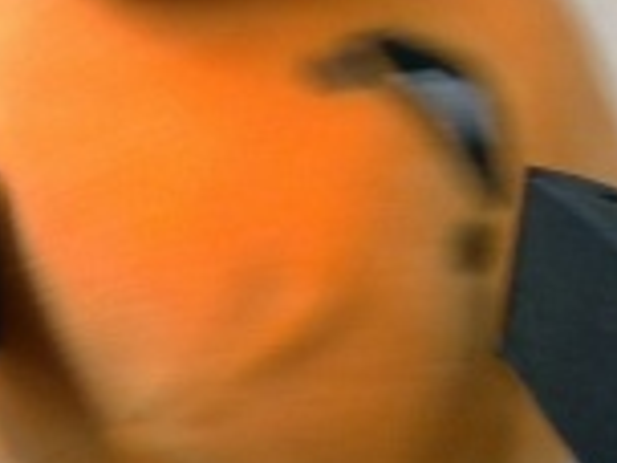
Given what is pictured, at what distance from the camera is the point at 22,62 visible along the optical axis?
101mm

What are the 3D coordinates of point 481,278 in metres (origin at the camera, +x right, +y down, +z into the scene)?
(0.018, 0.005, 0.103)

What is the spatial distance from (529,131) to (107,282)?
5.9cm

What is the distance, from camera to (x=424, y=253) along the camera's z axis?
9.9cm

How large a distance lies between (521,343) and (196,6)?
0.053m

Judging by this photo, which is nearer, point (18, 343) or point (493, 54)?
point (18, 343)

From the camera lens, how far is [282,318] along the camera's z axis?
0.299ft

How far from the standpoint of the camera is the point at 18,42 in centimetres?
10.3

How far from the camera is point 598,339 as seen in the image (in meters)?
0.087

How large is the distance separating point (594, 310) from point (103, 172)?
0.164 feet

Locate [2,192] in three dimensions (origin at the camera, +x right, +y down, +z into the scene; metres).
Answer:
(-0.034, -0.004, 0.093)

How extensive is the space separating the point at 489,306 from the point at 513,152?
0.069 feet

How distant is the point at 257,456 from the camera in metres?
0.092

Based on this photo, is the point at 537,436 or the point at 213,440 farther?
the point at 537,436

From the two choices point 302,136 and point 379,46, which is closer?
point 302,136

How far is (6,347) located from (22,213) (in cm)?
1.5

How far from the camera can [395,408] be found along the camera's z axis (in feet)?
0.318

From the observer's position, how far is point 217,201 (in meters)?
0.092

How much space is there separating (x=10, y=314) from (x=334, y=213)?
37 millimetres

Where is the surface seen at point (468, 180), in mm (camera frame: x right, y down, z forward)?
(18, -6, 104)

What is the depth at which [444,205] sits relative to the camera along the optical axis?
0.101 meters
